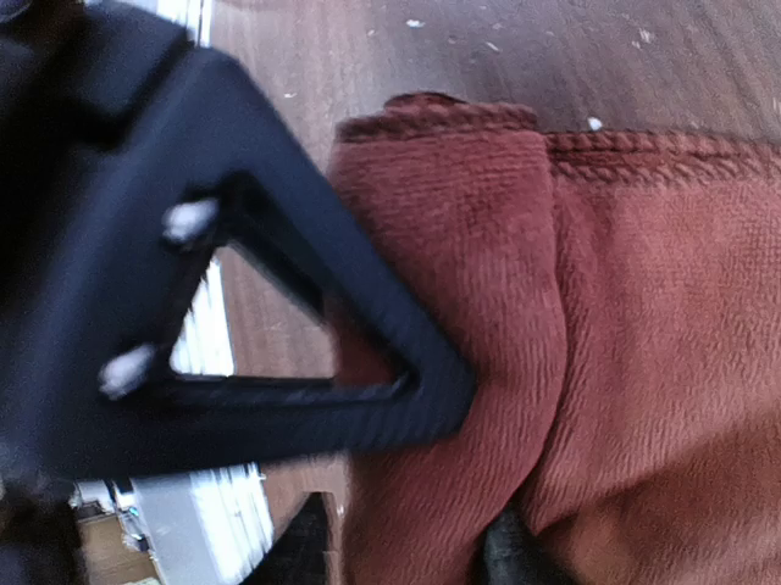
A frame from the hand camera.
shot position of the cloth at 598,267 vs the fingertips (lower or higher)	Higher
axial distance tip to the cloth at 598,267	0.010 meters
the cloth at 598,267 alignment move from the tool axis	Right by 0.039 meters and up by 0.060 meters
